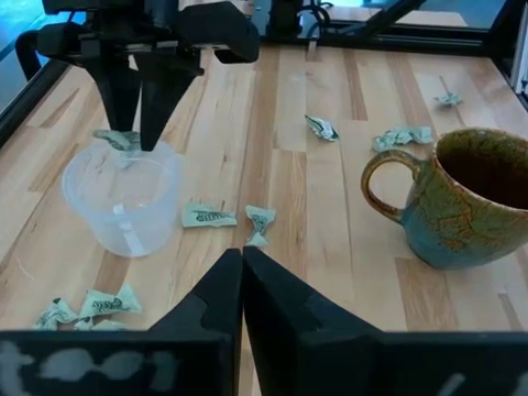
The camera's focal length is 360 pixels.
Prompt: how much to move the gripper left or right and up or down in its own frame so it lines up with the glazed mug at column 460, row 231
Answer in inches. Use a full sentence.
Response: It's 7.5 inches to the right and 2.6 inches down in the gripper's frame.

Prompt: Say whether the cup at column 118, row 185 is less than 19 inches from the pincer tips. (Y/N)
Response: Y.

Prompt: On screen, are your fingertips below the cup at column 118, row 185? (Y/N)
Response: Y.

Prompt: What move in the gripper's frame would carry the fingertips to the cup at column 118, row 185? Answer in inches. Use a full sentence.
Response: The gripper should go 4.4 inches to the left, 2.3 inches down and 10.5 inches forward.

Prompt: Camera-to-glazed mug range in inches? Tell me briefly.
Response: I'd say 11.3 inches.

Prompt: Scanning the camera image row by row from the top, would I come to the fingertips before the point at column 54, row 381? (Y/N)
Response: Y.

